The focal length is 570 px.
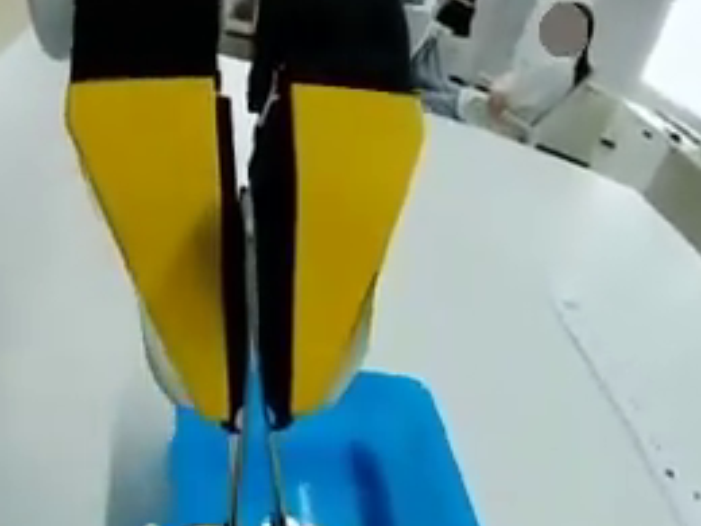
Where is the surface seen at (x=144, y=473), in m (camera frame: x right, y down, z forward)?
(-0.092, 0.096, 0.235)

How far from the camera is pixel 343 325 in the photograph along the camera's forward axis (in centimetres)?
7.8

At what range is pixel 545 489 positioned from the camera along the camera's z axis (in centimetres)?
32.7

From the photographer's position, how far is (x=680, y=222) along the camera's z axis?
2840mm

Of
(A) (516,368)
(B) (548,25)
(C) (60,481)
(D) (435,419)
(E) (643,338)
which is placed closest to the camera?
(C) (60,481)

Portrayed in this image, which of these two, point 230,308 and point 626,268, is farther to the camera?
point 626,268

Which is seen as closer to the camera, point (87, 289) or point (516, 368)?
point (87, 289)

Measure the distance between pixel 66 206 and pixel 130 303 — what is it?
10.8 centimetres

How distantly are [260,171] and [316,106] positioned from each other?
0.049 feet

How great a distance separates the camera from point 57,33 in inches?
3.04

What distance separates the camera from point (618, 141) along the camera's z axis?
3342 mm

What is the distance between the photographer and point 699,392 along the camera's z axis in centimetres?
51.8

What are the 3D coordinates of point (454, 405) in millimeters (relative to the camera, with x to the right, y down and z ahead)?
(69, 92, 360)

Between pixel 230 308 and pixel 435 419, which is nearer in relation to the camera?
pixel 230 308

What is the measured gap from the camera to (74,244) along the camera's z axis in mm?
341

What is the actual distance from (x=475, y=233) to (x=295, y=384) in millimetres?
537

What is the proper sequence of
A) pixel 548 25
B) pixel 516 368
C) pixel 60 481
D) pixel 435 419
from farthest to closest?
pixel 548 25, pixel 516 368, pixel 435 419, pixel 60 481

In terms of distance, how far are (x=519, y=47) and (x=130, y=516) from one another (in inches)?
189.69

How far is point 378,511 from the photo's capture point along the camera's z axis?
265 millimetres

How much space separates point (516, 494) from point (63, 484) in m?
0.25

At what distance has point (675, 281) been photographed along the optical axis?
2.503 ft

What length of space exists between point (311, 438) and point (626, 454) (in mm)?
265

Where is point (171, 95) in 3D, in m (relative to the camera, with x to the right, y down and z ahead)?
(-0.024, -0.023, 0.073)
